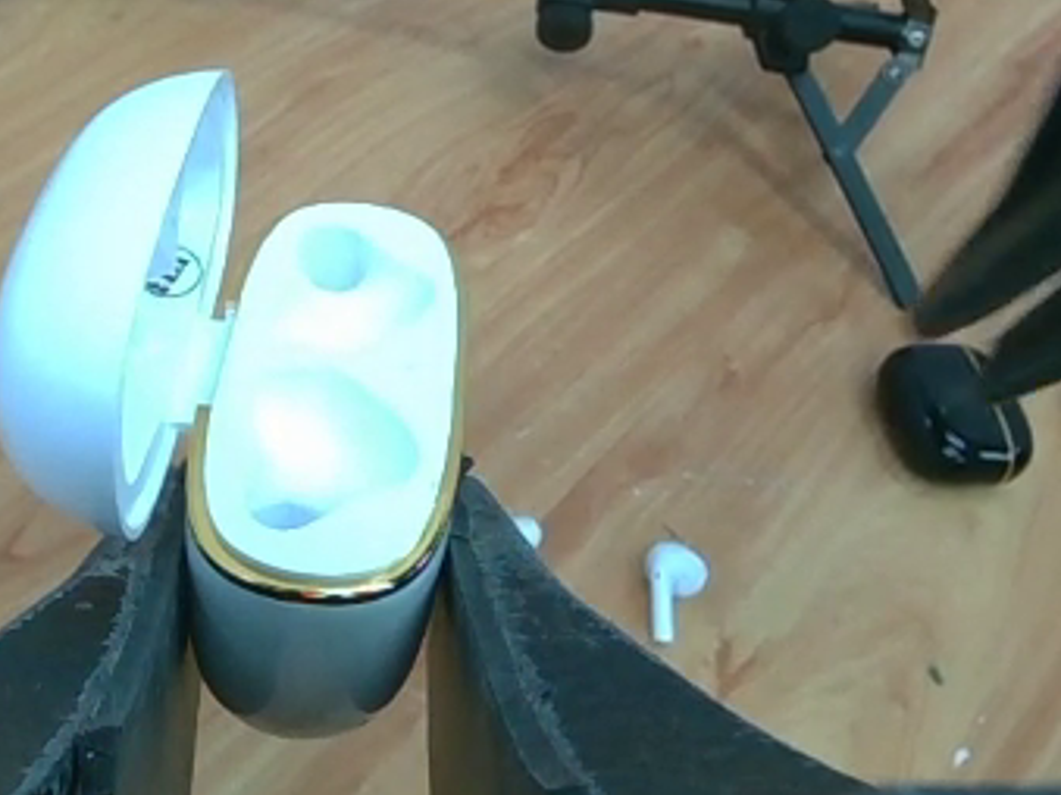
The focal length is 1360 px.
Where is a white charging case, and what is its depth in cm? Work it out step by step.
Position in the image: (305, 383)
Edges: (22, 235), (439, 551)
Apparent span = sqrt((439 - 22)^2 + (551 - 235)^2) = 523 px
Real span: about 4.2 cm
Distance from the camera = focal length * real span / apparent span = 1360 * 4.2 / 523 = 10.9 cm
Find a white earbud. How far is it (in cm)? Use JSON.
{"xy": [674, 564], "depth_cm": 40.8}
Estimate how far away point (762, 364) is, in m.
0.48
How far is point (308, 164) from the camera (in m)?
0.51
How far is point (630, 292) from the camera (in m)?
0.49
